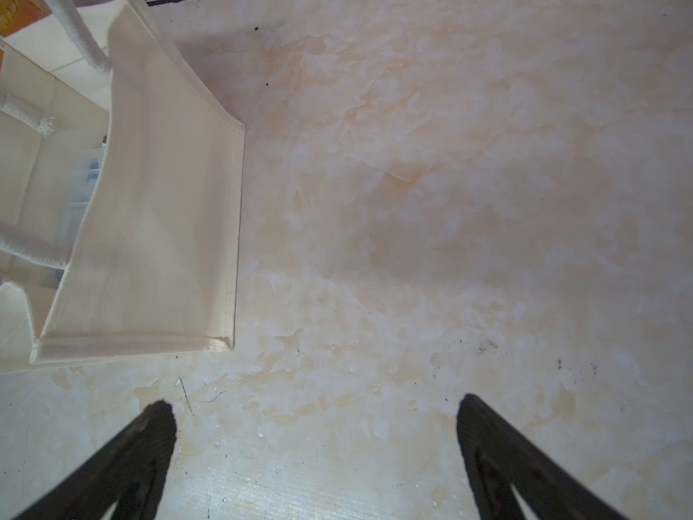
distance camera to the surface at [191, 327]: 238 mm.
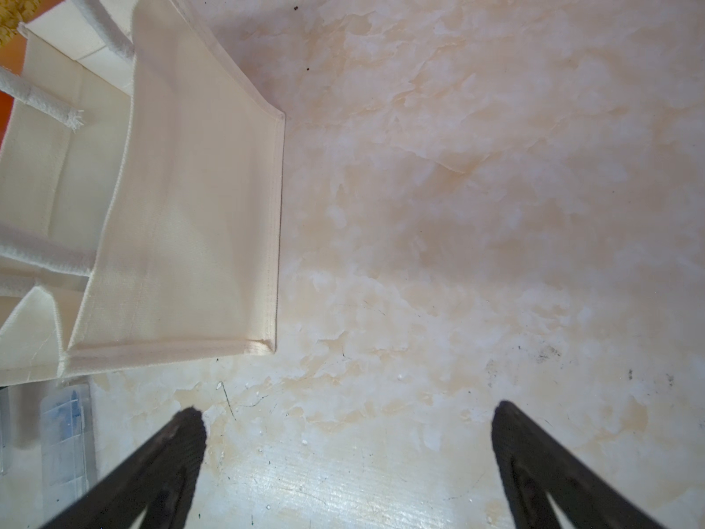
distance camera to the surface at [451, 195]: 273 mm.
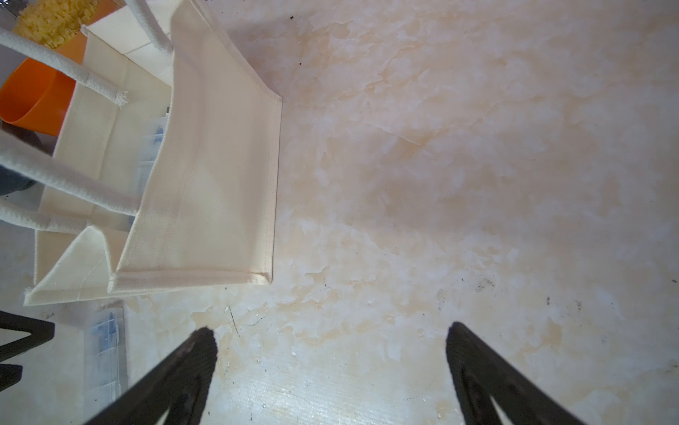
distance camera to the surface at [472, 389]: 83 mm.
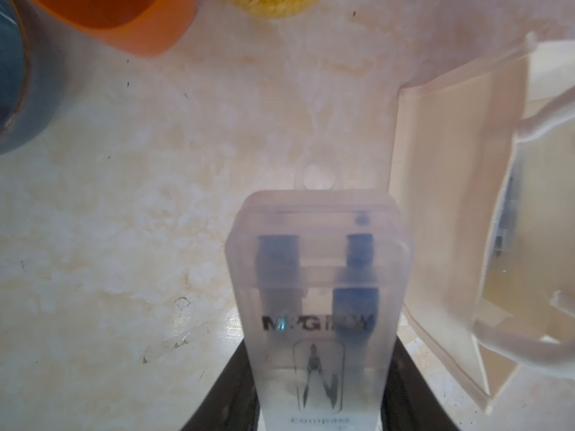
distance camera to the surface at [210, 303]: 283 mm.
